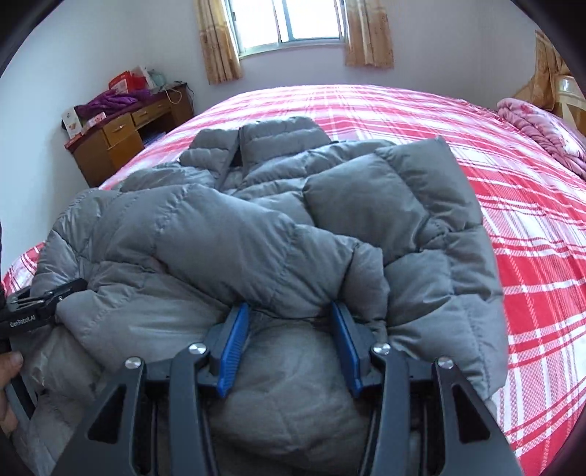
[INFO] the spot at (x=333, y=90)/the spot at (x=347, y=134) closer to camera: the spot at (x=347, y=134)
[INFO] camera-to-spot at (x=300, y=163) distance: 8.0 in
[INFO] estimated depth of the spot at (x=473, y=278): 3.3 in
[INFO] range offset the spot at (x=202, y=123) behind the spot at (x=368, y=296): 17.7 in
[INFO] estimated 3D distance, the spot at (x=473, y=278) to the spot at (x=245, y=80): 85.3 in
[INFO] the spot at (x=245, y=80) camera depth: 61.2 in
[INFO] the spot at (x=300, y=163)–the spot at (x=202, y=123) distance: 20.8 in
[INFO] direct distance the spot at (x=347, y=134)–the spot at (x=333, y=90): 22.9 in
